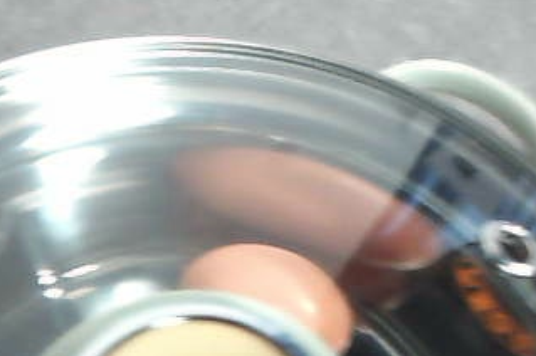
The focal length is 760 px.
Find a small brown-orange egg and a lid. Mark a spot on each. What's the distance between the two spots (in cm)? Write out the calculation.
Small brown-orange egg: at (276, 276), depth ~ 23.5 cm
Lid: at (68, 183), depth ~ 22.0 cm
Offset in the image plane ~ 6.6 cm
Depth offset = 23.5 - 22.0 = 1.5 cm
Straight-line distance = sqrt(offset in the image plane**2 + depth offset**2) = sqrt(6.6**2 + 1.5**2) = 6.8 cm
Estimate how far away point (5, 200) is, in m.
0.212
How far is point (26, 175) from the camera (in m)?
0.212
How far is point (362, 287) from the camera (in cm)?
24.0
